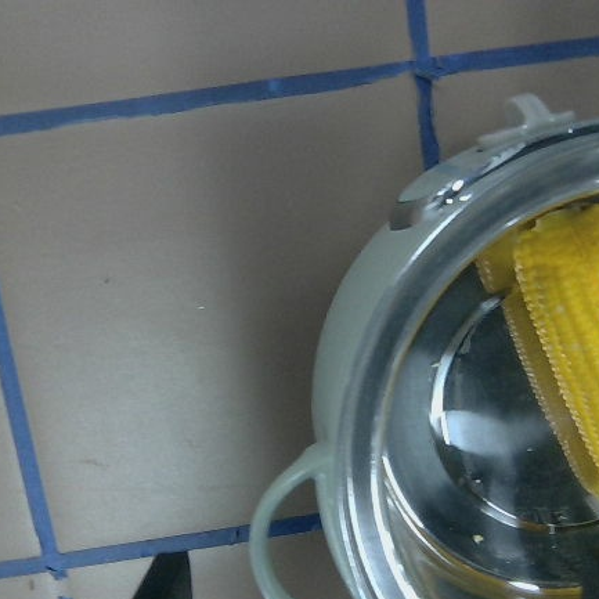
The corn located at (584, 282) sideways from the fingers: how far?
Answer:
Right 9.5 cm.
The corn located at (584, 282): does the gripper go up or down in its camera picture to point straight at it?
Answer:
Up.
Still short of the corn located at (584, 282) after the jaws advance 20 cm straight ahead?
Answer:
No.
